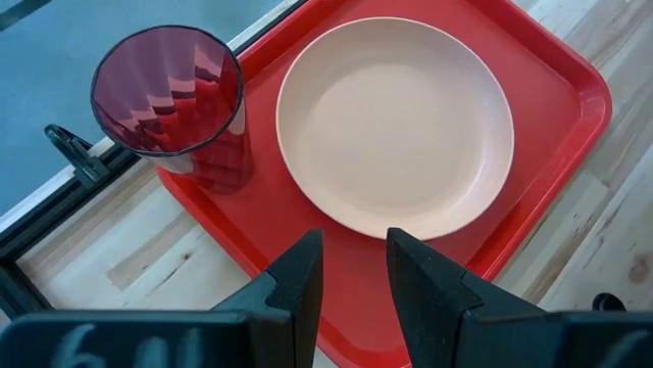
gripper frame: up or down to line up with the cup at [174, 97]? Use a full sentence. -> To aim directly at the cup at [174, 97], the end effector must shift, in its own frame, up.
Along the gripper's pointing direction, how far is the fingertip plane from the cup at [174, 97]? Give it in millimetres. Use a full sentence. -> The along-axis distance from the fingertips to the cup at [174, 97] works out to 169 millimetres.
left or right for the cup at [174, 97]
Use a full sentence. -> Aligning the TCP with the cup at [174, 97] requires a shift to the left.
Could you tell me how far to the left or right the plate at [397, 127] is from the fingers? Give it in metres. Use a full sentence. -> The lateral offset of the plate at [397, 127] from the gripper fingertips is 0.066 metres right.
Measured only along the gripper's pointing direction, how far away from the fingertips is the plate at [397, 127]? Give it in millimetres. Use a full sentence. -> In the gripper's forward direction, the gap from the tips to the plate at [397, 127] measures 278 millimetres.
